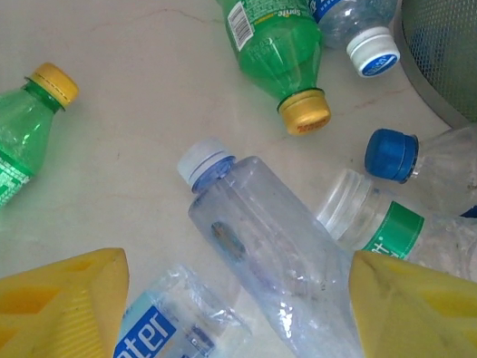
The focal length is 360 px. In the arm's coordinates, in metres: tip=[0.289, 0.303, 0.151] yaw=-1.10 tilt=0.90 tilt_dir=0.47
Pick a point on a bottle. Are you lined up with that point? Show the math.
Bottle: at (274, 32)
Spot straight below the gripper: (238, 290)
Error right in the image ≈ 0.022 m
Error up in the image ≈ 0.148 m
Image right, in the arm's axes = (cos(yaw), sin(yaw)) = (cos(-1.10), sin(-1.10)) = (0.454, -0.891)
Image up, in the arm's axes = (-sin(yaw), cos(yaw)) = (0.891, 0.454)
Move = error right × image right + error up × image up = 0.022 × (0.454, -0.891) + 0.148 × (0.891, 0.454) = (0.142, 0.048) m
Goal = tip + move = (0.289, 0.303) + (0.142, 0.048) = (0.431, 0.351) m
Distance to move = √(0.142² + 0.048²) = 0.150 m
Lined up (within 0.02 m)? 0.150 ≥ 0.02, so no
